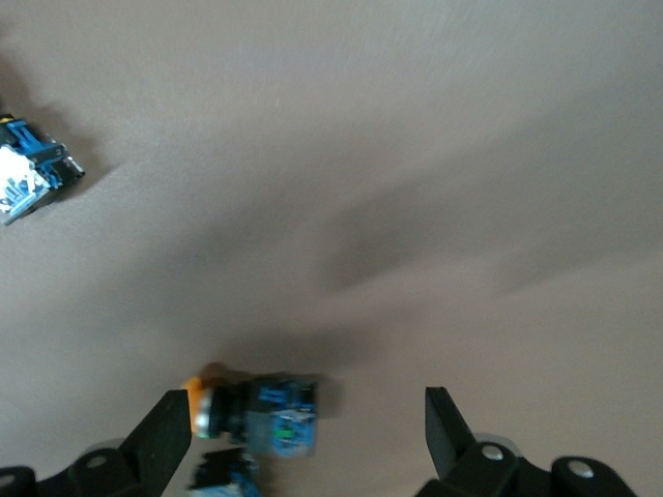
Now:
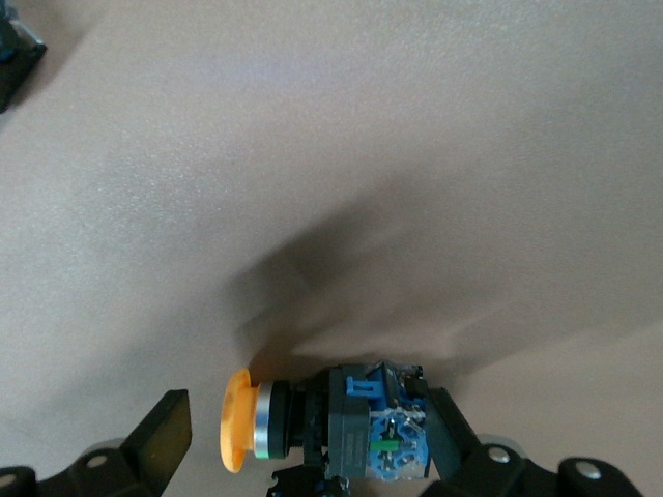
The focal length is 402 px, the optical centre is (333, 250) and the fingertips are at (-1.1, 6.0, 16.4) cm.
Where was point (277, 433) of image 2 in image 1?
[215, 421]
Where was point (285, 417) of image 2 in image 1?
[221, 411]
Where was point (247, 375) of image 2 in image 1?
[198, 382]
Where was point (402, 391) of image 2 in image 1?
[299, 399]
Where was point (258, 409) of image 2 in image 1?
[203, 405]
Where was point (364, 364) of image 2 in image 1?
[276, 379]
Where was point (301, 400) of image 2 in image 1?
[232, 400]
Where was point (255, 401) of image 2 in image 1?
[202, 399]
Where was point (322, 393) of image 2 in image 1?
[244, 397]
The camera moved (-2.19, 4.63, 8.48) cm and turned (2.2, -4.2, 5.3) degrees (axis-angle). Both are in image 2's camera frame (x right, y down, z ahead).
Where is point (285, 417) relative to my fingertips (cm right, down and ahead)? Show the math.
Same point in image 1: (221, 411)
Lens distortion: small, but there's too little parallax to triangulate reliably
Depth by eye ≈ 15.0 cm
Right of the camera = (x − centre x) × depth / focal length = (285 − 333) × 15.0 / 402 = -1.8 cm
Down from the camera = (y − centre y) × depth / focal length = (417 − 250) × 15.0 / 402 = 6.2 cm
Offset = (right, down, depth) − fingertips = (-1.8, 6.2, 15.0) − (-1.1, 6.0, 16.4) = (-0.7, 0.2, -1.4) cm
If I closed now, would that point be between the fingertips? yes
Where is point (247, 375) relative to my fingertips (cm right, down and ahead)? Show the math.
Same point in image 1: (198, 382)
Lens distortion: small
Corrected for the turn = (198, 382) rotated by (-2.2, 4.2, -5.3) degrees = (242, 407)
Parallax in y = 407 − 375 = 32 px
Pixels from centre = 407 − 250 = 157 px
Depth = (focal length × move down − pixels from centre × move ahead) / parallax = (402 × 4.63 − 157 × 8.48) / 32 = (1861.26 − 1331.36) / 32 = 529.9 / 32 = 16.6 cm
Right of the camera = (x − centre x) × depth / focal length = (247 − 333) × 16.6 / 402 = -3.6 cm
Down from the camera = (y − centre y) × depth / focal length = (375 − 250) × 16.6 / 402 = 5.2 cm
Offset = (right, down, depth) − fingertips = (-3.6, 5.2, 16.6) − (-1.1, 6.0, 16.4) = (-2.5, -0.8, 0.2) cm
If I closed now, would that point be between the fingertips? maybe
